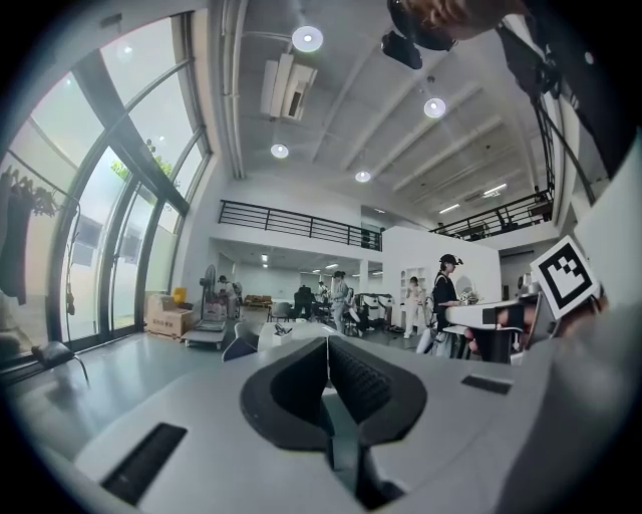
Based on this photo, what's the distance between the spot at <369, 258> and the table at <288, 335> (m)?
My estimate is 5.219 m.

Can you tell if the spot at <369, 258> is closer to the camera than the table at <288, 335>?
No.

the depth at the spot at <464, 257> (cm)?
About 298.3 cm.

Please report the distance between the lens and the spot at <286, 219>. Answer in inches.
197.7 in from the camera.

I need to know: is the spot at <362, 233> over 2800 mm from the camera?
Yes.

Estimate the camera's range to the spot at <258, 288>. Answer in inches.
Roughly 301.8 in.

